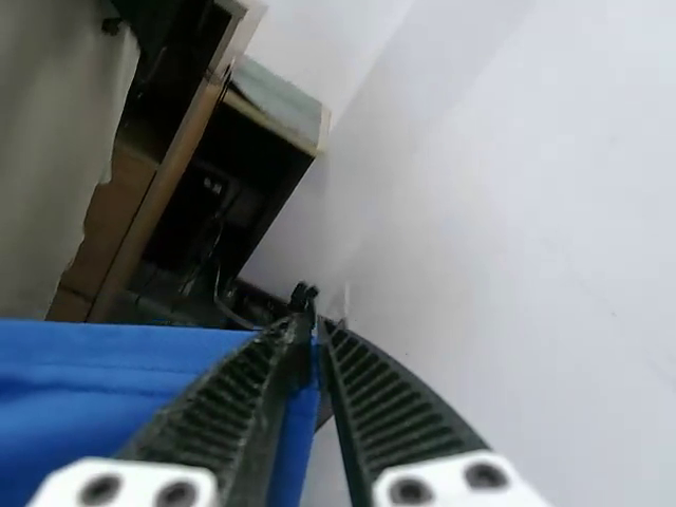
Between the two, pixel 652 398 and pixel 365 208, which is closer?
pixel 652 398

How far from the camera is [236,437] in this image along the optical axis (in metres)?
0.09

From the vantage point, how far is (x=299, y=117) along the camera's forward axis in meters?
1.13

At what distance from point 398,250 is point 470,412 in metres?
0.43

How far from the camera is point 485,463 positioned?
0.08 meters

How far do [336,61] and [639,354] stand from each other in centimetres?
99.0

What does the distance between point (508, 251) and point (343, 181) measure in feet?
2.16

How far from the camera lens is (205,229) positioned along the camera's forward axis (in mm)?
1246

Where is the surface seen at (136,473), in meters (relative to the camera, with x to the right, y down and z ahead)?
(-0.030, 0.035, 0.073)

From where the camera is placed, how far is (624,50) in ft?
2.25

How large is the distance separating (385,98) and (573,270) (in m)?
0.80

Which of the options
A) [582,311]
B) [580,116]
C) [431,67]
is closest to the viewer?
[582,311]

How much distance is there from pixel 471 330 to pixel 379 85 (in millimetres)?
777

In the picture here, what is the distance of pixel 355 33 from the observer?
121.1 centimetres

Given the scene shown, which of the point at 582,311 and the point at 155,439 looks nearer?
the point at 155,439

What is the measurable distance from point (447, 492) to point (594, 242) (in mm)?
626

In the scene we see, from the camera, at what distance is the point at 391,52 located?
1.27 meters

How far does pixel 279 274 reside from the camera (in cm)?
143.8

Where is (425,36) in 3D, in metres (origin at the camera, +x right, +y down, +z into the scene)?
(0.234, -0.526, 1.212)

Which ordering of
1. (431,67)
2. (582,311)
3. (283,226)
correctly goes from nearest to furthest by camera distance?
(582,311)
(431,67)
(283,226)

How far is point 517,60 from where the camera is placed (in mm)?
920

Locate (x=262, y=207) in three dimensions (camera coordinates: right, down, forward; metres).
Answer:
(-0.179, -0.098, 1.235)

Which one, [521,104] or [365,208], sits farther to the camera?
[365,208]
